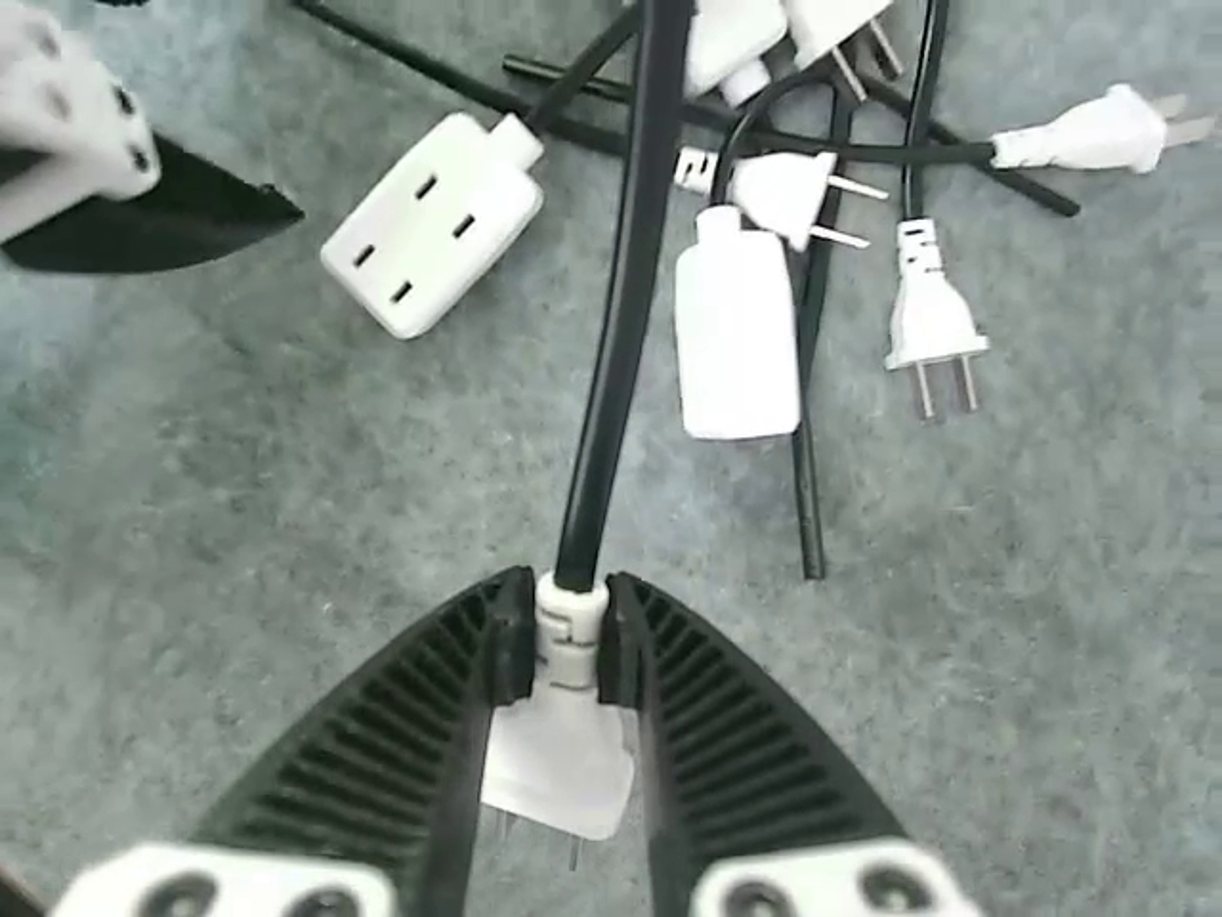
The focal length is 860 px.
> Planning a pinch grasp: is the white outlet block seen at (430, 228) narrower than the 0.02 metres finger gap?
No
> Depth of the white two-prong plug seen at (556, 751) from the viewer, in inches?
About 5.2 inches.
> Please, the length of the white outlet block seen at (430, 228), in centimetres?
My estimate is 5.8 centimetres.
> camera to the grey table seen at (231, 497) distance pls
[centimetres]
That's 23.4 centimetres.
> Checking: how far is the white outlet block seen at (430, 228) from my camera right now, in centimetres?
The camera is 20.6 centimetres from the white outlet block seen at (430, 228).
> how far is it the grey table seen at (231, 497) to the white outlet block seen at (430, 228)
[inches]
3.6 inches
